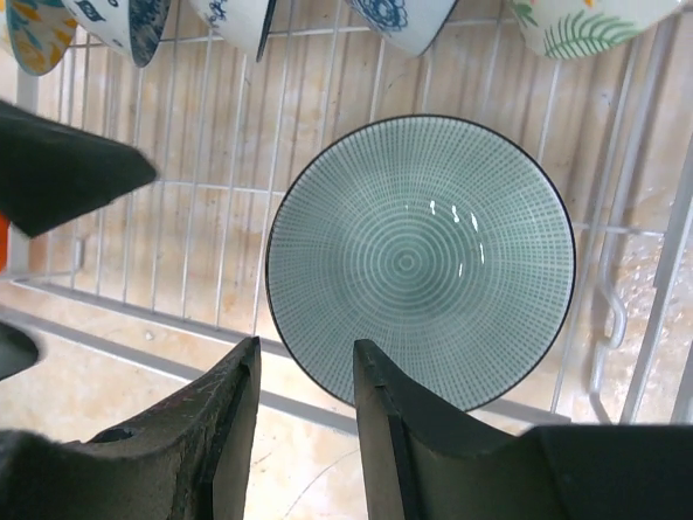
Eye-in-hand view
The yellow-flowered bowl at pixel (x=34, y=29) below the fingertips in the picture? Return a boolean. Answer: False
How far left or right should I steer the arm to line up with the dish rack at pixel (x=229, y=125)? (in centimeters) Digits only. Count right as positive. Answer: -6
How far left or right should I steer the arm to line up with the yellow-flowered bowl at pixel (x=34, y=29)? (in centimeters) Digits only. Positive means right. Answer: -18
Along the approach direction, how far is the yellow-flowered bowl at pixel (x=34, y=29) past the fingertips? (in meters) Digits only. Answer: 0.23
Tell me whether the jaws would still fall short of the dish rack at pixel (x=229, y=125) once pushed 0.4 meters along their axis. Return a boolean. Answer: False
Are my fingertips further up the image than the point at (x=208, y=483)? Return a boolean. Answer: True
